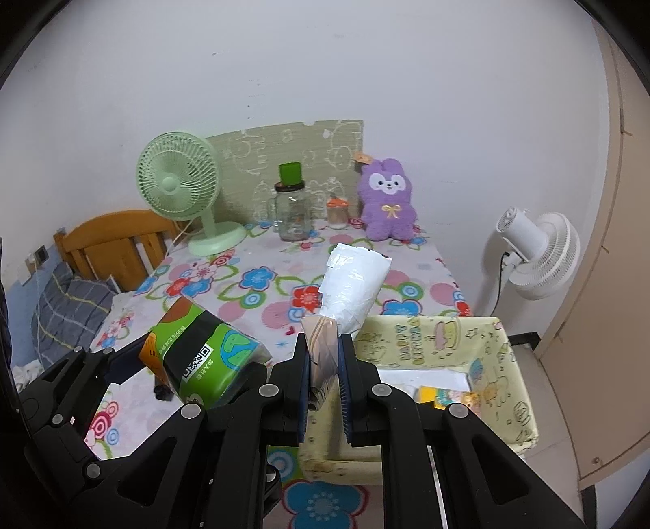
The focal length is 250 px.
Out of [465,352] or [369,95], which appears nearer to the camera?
[465,352]

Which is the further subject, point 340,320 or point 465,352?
point 465,352

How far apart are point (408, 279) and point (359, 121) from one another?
423mm

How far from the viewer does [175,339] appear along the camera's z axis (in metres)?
0.12

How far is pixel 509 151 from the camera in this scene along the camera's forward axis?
530mm

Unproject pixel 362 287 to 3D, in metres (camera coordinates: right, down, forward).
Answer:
(0.021, 0.004, 0.130)

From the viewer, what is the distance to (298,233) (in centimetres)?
59.1

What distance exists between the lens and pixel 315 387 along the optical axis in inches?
4.14

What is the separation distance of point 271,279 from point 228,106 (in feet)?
1.62

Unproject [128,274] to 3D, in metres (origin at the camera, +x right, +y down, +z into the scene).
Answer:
(-0.824, -0.018, 0.831)

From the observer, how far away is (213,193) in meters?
0.49

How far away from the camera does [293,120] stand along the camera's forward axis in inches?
21.87

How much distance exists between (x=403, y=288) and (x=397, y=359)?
19.0cm

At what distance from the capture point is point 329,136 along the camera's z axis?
0.58m

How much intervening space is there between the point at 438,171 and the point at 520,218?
10.56 inches

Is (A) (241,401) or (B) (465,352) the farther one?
(B) (465,352)

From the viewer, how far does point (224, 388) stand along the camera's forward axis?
104 mm

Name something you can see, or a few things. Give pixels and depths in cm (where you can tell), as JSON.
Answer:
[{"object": "white floor fan", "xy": [540, 252]}, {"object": "yellow fabric bin", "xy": [512, 391], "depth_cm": 16.6}, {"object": "purple plush bunny", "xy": [386, 200], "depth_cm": 55.2}, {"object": "white plastic packet", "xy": [354, 285], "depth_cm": 12.9}, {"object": "green desk fan", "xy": [183, 191], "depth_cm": 45.1}]
